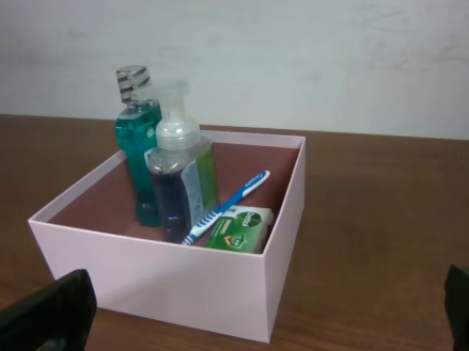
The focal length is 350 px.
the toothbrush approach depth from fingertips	23.3 cm
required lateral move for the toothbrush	left
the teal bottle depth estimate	35.0 cm
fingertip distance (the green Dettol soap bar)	27.2 cm
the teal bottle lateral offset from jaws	left 12.5 cm
